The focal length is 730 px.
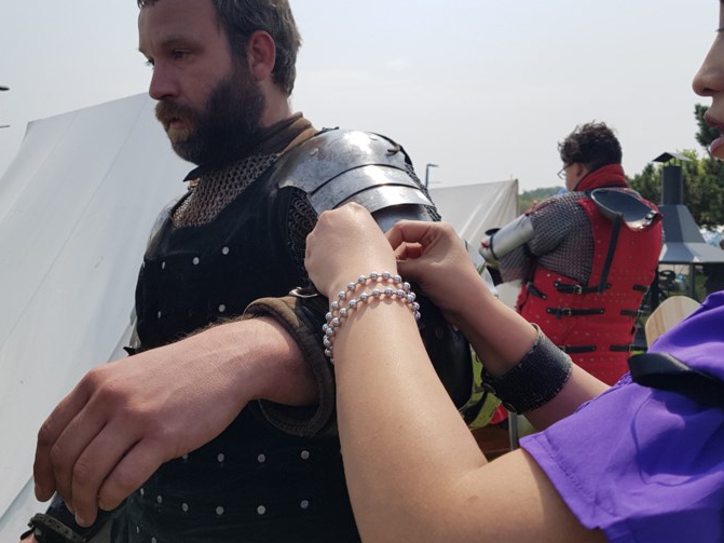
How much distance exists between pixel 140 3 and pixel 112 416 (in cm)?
113

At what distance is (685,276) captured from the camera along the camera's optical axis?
56.7 ft

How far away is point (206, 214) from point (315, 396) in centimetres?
68

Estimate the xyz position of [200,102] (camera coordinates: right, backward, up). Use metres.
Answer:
(-0.35, -1.58, 0.37)

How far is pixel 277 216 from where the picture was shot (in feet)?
4.55

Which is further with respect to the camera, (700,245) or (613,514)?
(700,245)

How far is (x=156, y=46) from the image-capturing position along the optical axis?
5.12ft

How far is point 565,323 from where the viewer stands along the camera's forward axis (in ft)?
13.5

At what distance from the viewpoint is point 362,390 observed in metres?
0.69

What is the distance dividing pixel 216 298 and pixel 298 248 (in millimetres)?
192

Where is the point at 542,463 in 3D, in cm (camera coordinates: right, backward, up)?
(15, -61, -16)

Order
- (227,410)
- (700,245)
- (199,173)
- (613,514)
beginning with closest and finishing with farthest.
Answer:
1. (613,514)
2. (227,410)
3. (199,173)
4. (700,245)

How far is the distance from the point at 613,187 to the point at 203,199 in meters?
3.21

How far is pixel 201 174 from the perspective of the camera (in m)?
1.69

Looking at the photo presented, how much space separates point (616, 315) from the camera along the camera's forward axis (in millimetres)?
4216

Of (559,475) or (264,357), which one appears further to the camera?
(264,357)

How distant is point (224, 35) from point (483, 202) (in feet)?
28.0

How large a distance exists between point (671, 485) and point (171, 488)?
3.48ft

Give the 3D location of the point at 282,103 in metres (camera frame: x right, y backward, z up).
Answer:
(-0.19, -1.72, 0.40)

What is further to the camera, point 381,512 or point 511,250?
point 511,250

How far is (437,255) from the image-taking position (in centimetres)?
113

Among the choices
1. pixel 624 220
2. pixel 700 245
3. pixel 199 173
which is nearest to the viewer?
pixel 199 173

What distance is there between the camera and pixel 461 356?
122 cm
